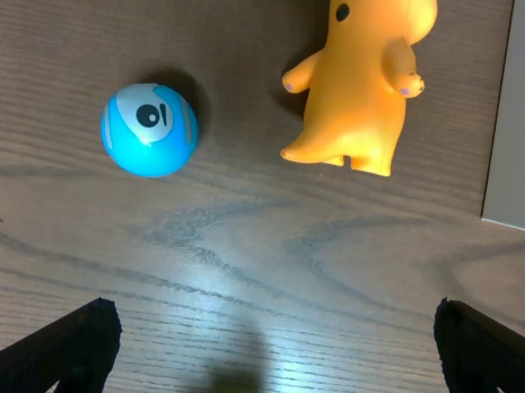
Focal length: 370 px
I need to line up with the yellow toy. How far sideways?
1.9 inches to the right.
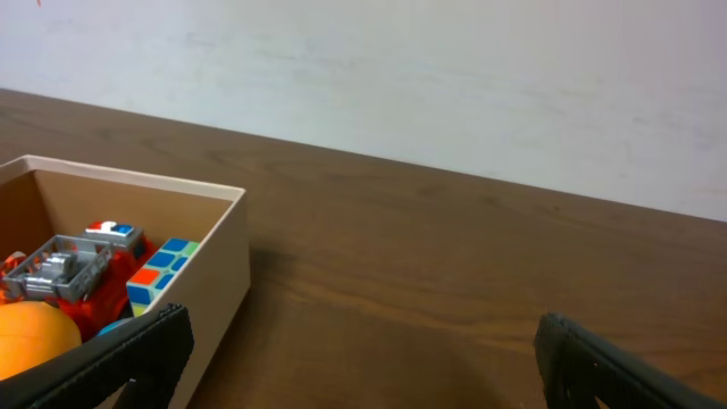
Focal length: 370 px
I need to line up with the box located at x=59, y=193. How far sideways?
9.8 inches to the left.
